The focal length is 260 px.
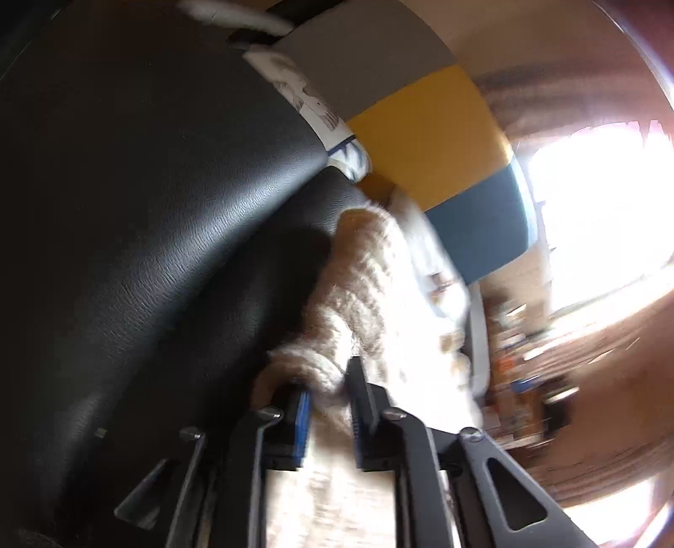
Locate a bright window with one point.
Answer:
(598, 219)

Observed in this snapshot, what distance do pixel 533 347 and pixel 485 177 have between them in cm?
120.7

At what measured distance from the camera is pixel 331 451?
10.0 centimetres

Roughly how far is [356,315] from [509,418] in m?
1.868

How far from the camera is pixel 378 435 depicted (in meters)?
0.074

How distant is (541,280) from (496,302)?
0.309 m

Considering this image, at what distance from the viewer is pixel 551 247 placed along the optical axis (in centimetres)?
97.8

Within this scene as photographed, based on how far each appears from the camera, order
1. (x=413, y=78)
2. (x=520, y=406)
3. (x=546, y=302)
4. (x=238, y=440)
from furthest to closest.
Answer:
1. (x=520, y=406)
2. (x=546, y=302)
3. (x=413, y=78)
4. (x=238, y=440)

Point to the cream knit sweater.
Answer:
(371, 304)

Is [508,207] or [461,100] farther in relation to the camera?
[508,207]

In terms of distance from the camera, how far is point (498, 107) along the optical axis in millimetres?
586

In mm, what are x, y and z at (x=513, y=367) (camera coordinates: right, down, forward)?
(990, 393, 1121)

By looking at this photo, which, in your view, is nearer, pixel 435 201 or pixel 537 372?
pixel 435 201

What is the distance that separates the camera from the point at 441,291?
0.661 meters

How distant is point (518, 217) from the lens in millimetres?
705

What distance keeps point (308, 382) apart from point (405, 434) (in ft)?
0.141

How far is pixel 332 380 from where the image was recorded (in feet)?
0.325

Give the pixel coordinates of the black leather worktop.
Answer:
(148,211)

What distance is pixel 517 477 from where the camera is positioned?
0.137 ft

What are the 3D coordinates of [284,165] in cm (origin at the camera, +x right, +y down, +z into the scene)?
(-2.7, -7.5, 13.6)
